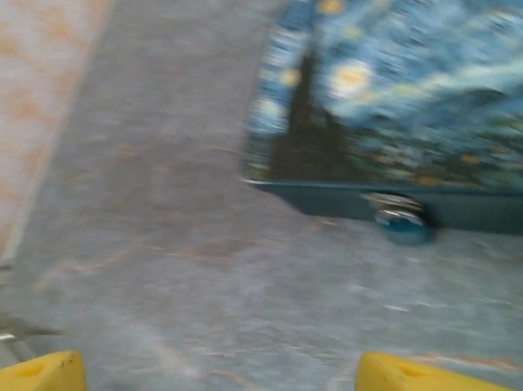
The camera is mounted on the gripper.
Operator: Work out how far left or right the box at pixel column 399, row 91 is from the claw.
Robot: right: 8.7 cm
Operator: You're trying to reach the padlock at pixel column 406, row 224. Move left or right?
Robot: right
Operator: Based on the hand-eye camera, up or down to aim at the box at pixel column 399, row 91?
Robot: up
Operator: How much more must the gripper move forward for its fingers to be level with the padlock at pixel column 406, row 224?
Robot: 12.1 cm
